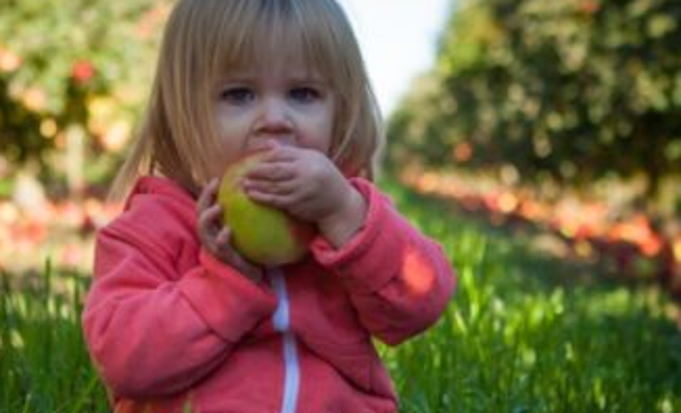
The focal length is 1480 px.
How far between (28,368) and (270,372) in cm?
58

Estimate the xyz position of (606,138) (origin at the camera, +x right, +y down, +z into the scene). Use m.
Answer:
(2.38, -0.61, 13.31)

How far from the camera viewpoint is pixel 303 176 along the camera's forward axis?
2.35m

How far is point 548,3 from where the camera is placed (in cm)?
1431

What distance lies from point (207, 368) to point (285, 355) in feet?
0.52

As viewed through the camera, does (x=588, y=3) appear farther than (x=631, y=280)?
Yes

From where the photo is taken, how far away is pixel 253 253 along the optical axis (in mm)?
2358

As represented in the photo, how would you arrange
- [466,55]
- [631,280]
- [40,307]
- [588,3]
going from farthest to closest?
[466,55] > [588,3] > [631,280] > [40,307]

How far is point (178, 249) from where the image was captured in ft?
8.52

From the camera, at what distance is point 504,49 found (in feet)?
56.3

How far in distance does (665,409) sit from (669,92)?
767cm

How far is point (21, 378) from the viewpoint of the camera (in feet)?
9.24

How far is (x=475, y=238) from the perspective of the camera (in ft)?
24.4

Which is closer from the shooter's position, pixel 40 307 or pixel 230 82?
pixel 230 82

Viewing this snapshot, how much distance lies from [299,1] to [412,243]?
46 centimetres

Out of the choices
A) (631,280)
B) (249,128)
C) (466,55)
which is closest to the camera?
(249,128)

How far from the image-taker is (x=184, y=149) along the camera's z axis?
8.48 ft

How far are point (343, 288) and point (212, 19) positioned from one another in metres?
0.52

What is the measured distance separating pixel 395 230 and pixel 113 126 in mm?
15051

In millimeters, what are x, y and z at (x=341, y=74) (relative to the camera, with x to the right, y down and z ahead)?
(1, -232, 2578)

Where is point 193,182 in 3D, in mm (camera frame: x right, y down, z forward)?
(-270, -44, 2699)

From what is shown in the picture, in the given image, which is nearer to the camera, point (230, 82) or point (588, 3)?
point (230, 82)

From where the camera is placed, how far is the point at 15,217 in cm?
1308
